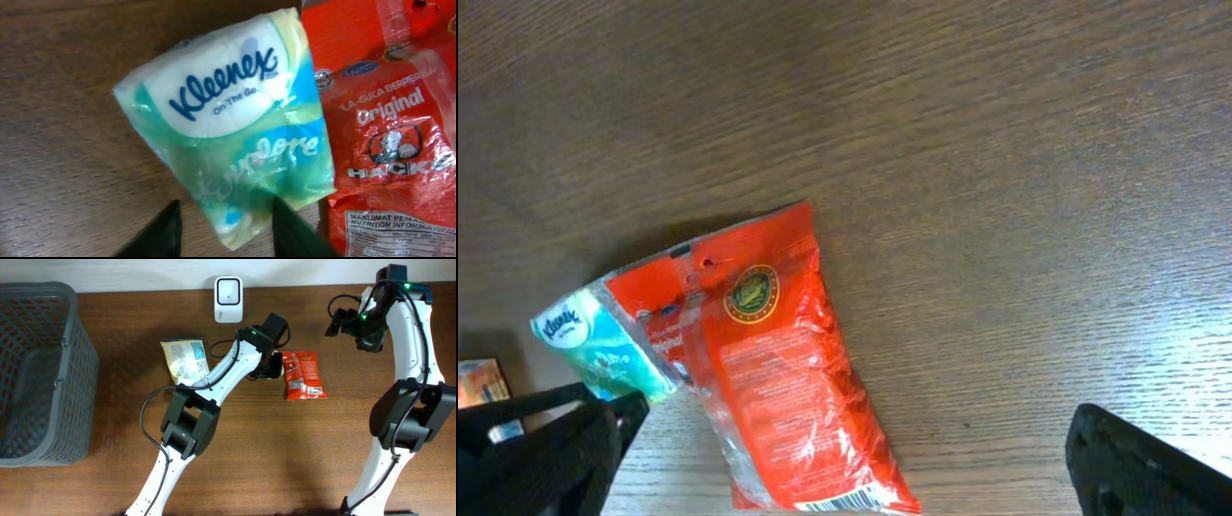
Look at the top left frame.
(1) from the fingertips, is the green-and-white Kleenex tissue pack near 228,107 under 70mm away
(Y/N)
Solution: Y.
